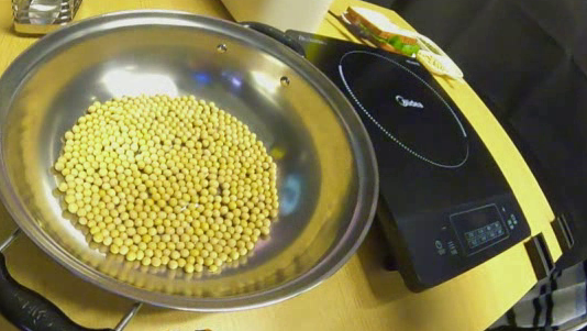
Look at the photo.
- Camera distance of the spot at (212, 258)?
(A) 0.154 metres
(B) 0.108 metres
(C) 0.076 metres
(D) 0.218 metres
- D
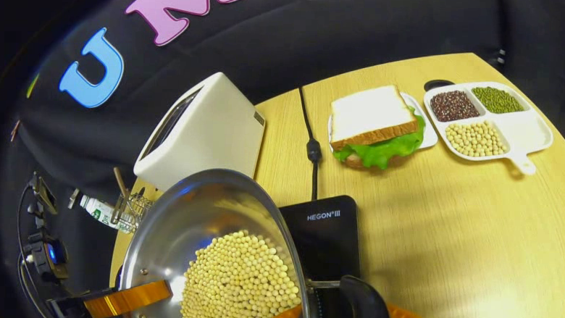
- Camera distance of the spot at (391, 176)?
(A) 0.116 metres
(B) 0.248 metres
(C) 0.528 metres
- B
